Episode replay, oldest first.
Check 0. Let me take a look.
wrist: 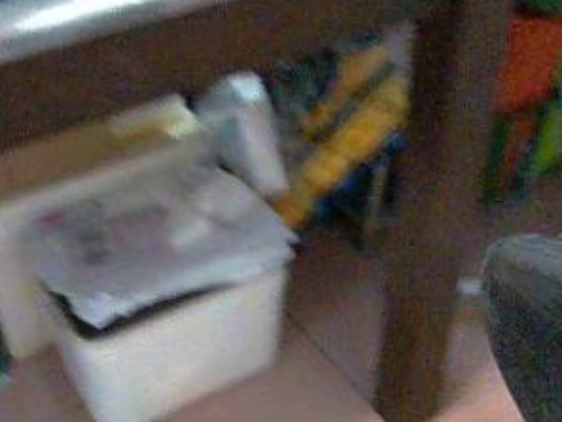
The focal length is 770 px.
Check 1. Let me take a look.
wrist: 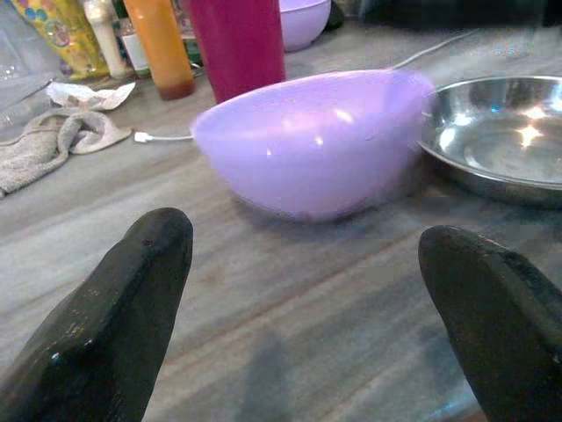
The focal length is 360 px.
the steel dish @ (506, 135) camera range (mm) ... 250
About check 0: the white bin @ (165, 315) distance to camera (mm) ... 976
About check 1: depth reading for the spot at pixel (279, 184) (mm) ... 183
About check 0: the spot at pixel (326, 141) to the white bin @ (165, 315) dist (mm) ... 356
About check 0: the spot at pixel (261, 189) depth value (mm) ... 1155
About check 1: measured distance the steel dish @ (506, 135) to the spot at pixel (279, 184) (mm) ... 177
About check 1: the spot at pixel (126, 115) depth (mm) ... 433
